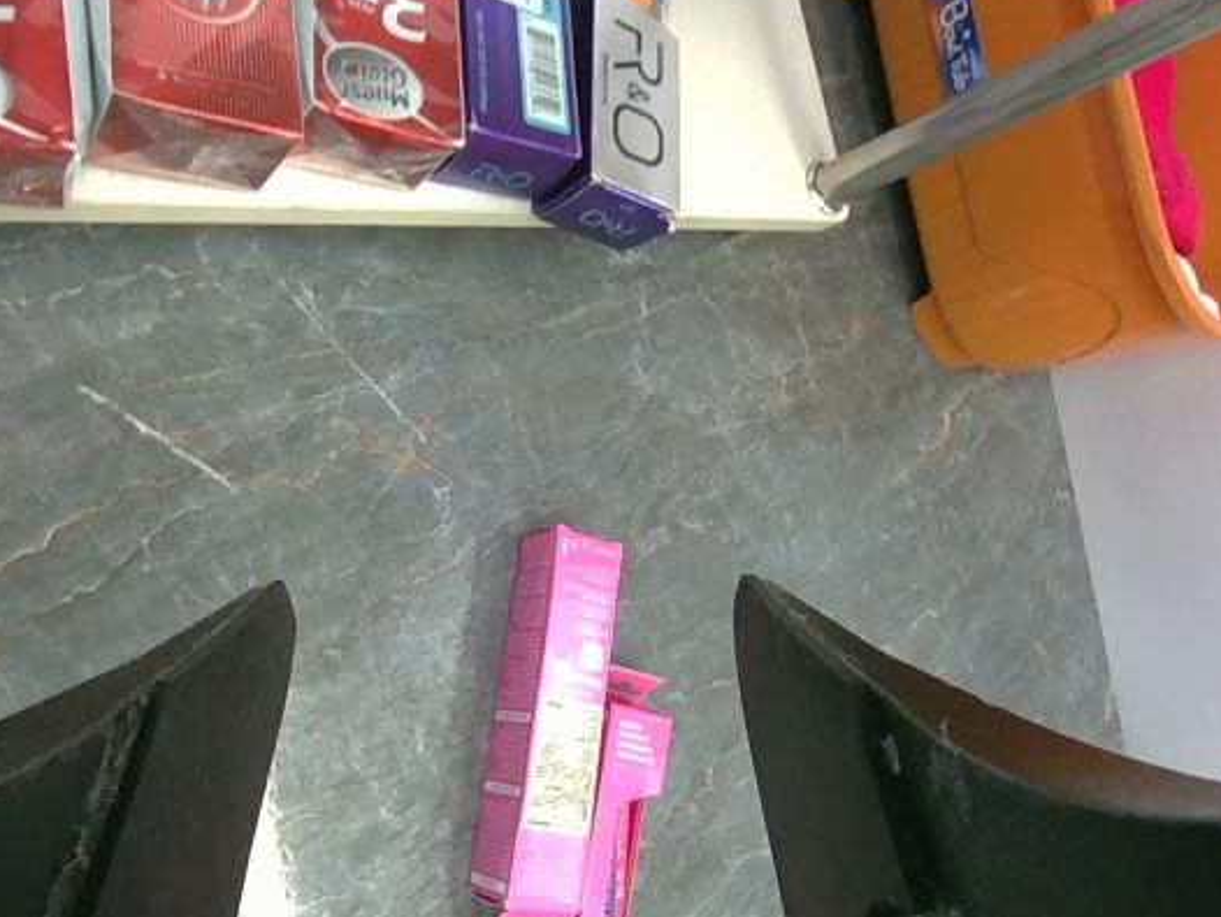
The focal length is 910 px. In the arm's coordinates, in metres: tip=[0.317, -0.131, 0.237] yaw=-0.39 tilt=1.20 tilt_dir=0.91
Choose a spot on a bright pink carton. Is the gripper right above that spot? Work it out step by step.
Bright pink carton: pixel (537, 806)
Going straight down, the gripper lands at: (175, 665)
Gap right in the image ≈ 0.141 m
Gap up in the image ≈ -0.056 m
Image right, in the arm's axes = (cos(yaw), sin(yaw)) = (cos(-0.39), sin(-0.39)) = (0.925, -0.380)
Image up, in the arm's axes = (-sin(yaw), cos(yaw)) = (0.380, 0.925)
Move = gap right × image right + gap up × image up = 0.141 × (0.925, -0.380) + (-0.056) × (0.380, 0.925) = (0.109, -0.105) m
Goal = tip + move = (0.317, -0.131) + (0.109, -0.105) = (0.426, -0.236) m
Distance to move = √(0.109² + (-0.105)²) = 0.151 m
Lined up (within 0.02 m)? 0.151 ≥ 0.02, so no
